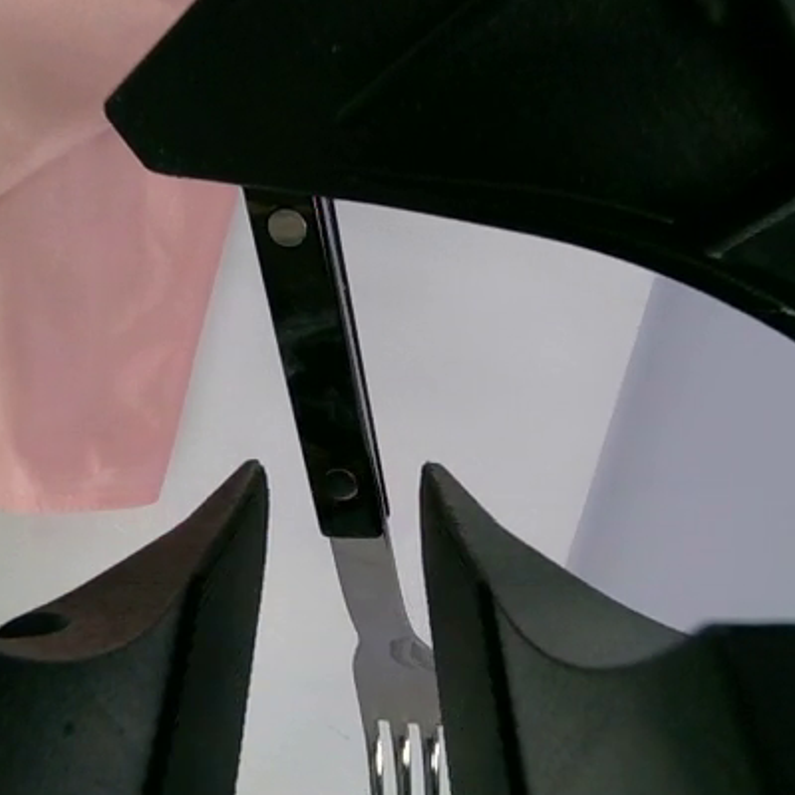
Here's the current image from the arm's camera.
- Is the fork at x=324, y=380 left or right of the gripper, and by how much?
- 2 millimetres left
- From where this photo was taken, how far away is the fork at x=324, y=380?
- 128 millimetres
